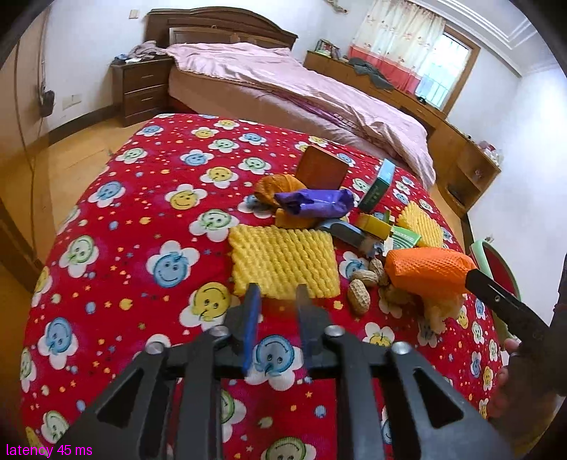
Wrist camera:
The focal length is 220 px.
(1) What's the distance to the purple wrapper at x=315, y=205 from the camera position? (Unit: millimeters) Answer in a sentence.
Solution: I'd say 183 mm.
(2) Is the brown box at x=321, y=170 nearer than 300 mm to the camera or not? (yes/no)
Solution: yes
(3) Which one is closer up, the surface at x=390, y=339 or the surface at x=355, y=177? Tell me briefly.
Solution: The surface at x=390, y=339.
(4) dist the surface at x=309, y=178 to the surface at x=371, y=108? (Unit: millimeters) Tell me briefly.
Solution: Just about 1388 mm.
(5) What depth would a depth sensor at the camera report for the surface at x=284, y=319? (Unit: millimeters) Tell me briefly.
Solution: Roughly 148 mm.
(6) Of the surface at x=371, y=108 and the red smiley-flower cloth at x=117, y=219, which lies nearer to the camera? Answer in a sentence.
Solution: The red smiley-flower cloth at x=117, y=219 is closer.
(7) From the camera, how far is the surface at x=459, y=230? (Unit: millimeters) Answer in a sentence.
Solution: I'd say 1705 mm.
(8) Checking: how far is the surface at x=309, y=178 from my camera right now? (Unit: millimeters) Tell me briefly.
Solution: 235 mm, roughly.
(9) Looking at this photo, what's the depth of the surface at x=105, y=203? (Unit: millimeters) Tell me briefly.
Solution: Close to 157 mm.
